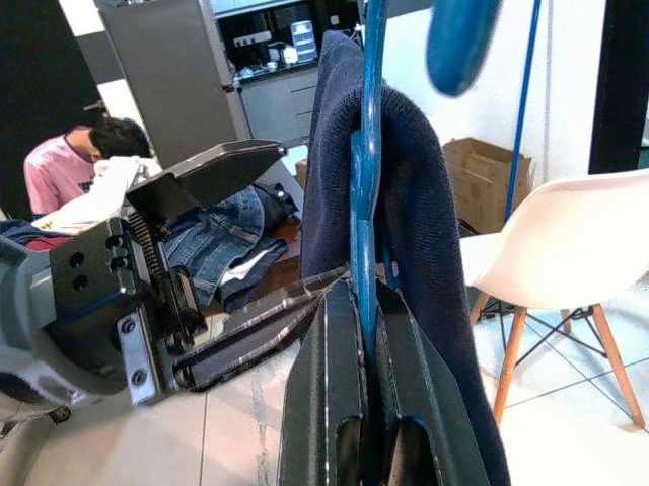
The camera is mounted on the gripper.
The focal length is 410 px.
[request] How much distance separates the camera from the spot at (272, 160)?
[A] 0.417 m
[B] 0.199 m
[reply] [B]
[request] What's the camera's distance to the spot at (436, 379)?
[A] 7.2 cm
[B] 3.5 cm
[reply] [A]
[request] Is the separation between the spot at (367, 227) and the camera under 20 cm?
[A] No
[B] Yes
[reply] [B]
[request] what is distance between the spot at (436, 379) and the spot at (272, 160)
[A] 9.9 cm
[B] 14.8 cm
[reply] [B]
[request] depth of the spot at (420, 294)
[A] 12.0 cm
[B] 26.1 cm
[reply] [A]
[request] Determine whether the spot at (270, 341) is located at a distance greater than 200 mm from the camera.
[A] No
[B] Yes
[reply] [A]
